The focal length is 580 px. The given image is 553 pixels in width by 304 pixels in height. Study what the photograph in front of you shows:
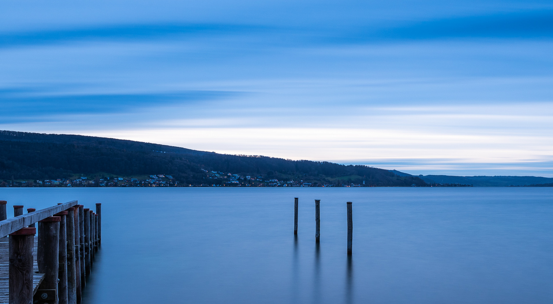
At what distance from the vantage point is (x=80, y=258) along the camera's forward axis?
17.7 metres

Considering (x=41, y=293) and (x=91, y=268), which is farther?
(x=91, y=268)

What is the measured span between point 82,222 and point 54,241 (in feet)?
39.5

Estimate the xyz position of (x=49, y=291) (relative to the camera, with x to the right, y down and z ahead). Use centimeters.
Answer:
(-307, 189, 802)

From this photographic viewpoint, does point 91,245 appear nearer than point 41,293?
No

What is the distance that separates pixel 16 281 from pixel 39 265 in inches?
85.8

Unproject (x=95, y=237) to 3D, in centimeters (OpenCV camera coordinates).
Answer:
(-832, 392, 2715)

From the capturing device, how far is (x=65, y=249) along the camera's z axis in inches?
396

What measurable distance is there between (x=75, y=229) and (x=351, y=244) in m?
12.8

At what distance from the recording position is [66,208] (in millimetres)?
14106

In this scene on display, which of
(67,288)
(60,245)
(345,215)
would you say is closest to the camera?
(60,245)

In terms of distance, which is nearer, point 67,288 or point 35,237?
point 67,288

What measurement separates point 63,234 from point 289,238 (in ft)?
71.3

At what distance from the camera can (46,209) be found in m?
9.07

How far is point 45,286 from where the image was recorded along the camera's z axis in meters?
7.99

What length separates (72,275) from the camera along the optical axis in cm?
1292

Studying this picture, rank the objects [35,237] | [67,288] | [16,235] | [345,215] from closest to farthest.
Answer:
[16,235], [67,288], [35,237], [345,215]

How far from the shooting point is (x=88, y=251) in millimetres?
20769

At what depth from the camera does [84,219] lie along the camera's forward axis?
19.5 meters

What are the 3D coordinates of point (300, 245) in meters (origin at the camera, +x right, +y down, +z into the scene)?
(1.14, 4.36, 27.54)

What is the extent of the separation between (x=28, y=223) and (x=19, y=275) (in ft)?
2.28

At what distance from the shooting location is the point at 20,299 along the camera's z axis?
5.89m

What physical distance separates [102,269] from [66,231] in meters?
9.61
